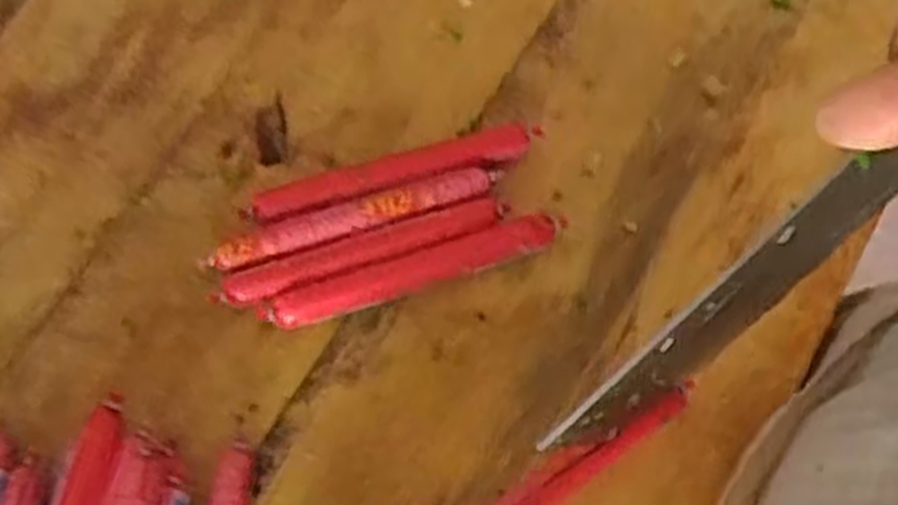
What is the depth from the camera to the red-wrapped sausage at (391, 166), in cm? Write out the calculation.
Opposite edges: (251, 208), (531, 136)
True span across the line of sight ≈ 13.8 cm
Span in pixels = √((531 − 251)² + (208 − 136)²) = 289 px
Focal length ≈ 1040 px
Depth = focal length × true span ÷ span in pixels = 1040 × 13.8 ÷ 289 = 49.7 cm
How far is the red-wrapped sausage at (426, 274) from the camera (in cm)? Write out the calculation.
Opposite edges: (269, 323), (556, 222)
True span across the line of sight ≈ 13.9 cm
Span in pixels = √((556 − 269)² + (323 − 222)²) = 304 px
Depth = focal length × true span ÷ span in pixels = 1040 × 13.9 ÷ 304 = 47.6 cm
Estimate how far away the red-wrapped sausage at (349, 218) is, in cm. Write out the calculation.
Opposite edges: (206, 262), (495, 174)
True span across the line of sight ≈ 14.1 cm
Span in pixels = √((495 − 206)² + (262 − 174)²) = 302 px
Depth = focal length × true span ÷ span in pixels = 1040 × 14.1 ÷ 302 = 48.6 cm
